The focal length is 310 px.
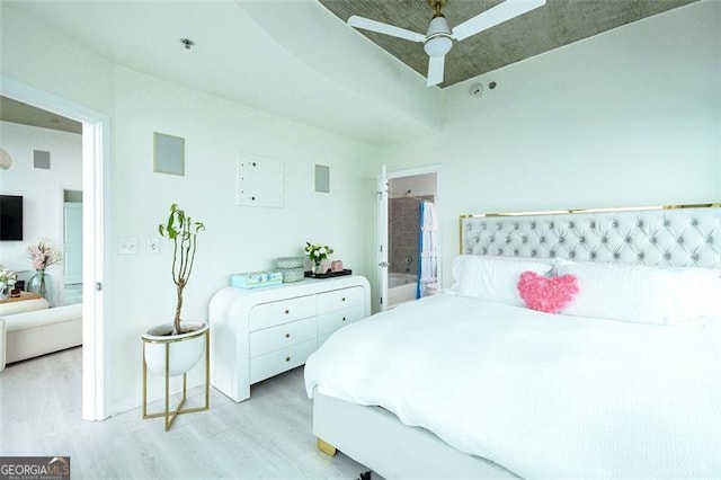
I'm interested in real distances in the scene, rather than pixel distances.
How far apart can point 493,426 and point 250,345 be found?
1827 mm

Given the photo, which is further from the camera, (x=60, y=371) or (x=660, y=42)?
(x=60, y=371)

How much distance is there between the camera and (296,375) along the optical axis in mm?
2736

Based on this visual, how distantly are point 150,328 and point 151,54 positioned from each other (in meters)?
1.86

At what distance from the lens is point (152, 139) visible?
2273 mm

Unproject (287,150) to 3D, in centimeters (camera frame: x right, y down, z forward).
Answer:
(-74, -91, 313)

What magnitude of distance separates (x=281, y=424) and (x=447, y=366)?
1345 millimetres

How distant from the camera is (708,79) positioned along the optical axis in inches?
81.4

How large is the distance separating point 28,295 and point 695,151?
638cm

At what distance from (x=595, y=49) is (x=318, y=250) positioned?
294 centimetres

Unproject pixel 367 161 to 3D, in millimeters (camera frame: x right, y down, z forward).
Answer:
(95, -1011, 3988)

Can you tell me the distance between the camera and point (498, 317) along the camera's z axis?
1.85m

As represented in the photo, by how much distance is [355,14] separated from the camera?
2236 millimetres

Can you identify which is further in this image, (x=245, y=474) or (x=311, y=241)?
(x=311, y=241)

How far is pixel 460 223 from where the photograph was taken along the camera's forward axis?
323cm

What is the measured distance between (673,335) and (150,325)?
3182 mm

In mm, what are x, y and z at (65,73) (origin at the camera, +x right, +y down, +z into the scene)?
(-1760, -993, 1845)

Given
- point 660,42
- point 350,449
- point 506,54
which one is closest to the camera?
point 350,449

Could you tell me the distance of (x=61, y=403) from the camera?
2213 mm

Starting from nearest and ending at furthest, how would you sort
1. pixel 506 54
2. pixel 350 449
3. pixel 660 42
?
1. pixel 350 449
2. pixel 660 42
3. pixel 506 54

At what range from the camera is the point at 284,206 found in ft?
10.2

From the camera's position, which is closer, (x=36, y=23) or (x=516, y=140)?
(x=36, y=23)

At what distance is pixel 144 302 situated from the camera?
2.25 metres
